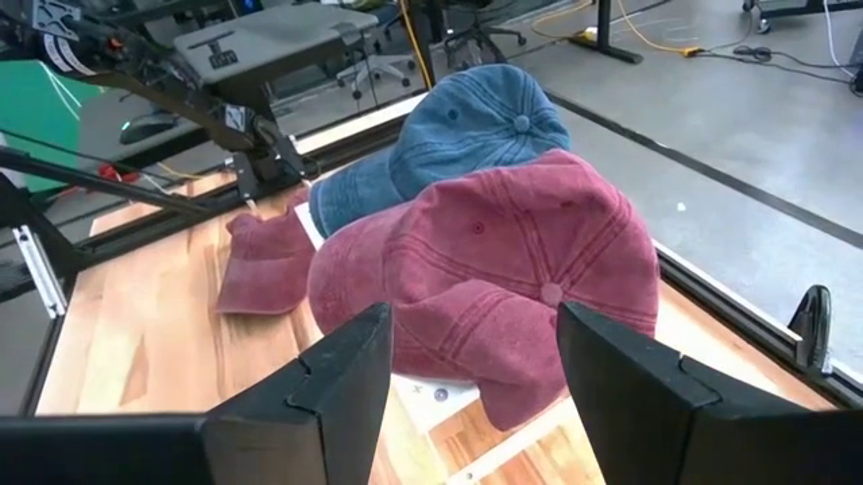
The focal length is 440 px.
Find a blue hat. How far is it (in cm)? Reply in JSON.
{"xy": [483, 123], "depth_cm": 41.8}
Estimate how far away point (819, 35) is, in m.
2.781
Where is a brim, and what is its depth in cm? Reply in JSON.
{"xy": [355, 193], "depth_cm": 41.1}
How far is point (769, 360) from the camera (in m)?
0.402
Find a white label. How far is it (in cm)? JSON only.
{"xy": [49, 45], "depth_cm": 46.1}
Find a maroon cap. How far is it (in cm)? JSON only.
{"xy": [517, 240], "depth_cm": 31.2}
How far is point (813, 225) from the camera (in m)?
1.636
